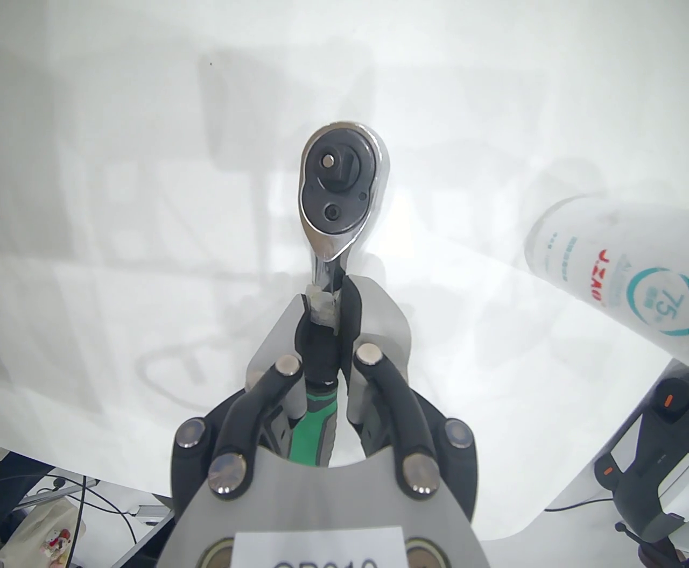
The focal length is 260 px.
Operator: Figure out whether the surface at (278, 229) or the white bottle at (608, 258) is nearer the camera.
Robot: the white bottle at (608, 258)
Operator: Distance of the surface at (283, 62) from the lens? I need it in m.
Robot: about 0.094m
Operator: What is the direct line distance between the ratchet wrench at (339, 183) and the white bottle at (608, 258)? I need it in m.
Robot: about 0.092m
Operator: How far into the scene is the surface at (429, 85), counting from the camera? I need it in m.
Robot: about 0.095m
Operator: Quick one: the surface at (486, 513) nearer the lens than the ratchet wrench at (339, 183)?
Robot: no
